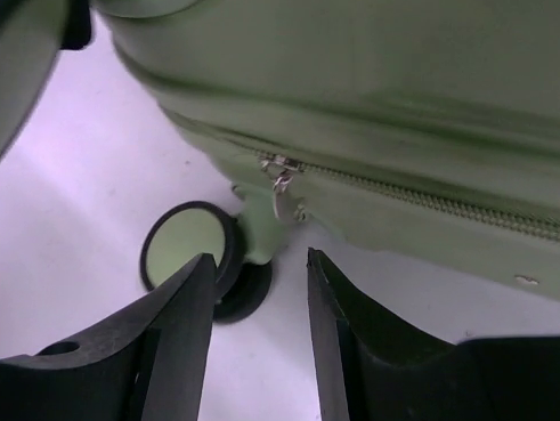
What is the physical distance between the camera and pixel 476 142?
10.9 centimetres

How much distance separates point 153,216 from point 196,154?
5.0 cm

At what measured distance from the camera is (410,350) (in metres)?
0.069

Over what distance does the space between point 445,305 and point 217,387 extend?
0.126 m

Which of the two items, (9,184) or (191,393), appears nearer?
(191,393)

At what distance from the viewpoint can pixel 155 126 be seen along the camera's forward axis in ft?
1.060

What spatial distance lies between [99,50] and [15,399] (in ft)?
1.257

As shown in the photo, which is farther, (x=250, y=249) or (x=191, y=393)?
(x=250, y=249)

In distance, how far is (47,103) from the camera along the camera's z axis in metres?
0.361

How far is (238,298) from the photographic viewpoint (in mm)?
242

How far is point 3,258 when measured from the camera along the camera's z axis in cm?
30.8

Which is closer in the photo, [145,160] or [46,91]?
[145,160]

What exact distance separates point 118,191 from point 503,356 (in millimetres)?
304

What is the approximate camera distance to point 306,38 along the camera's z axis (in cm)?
10.3

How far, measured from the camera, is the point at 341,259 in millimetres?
251

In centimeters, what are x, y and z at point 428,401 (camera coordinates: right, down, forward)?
(1.3, 1.7, 4.1)

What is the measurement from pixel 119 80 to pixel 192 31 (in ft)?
0.866

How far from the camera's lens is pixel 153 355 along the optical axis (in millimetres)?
76

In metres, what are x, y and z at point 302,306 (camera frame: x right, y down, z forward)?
(0.012, 0.052, 0.246)

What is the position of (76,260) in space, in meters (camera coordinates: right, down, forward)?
(-0.133, 0.033, 0.293)

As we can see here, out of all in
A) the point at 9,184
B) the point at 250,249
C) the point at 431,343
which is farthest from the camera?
the point at 9,184

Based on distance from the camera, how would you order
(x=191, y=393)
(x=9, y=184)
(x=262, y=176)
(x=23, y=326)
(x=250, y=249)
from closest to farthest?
(x=191, y=393)
(x=262, y=176)
(x=250, y=249)
(x=23, y=326)
(x=9, y=184)

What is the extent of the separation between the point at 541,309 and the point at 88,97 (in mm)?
338
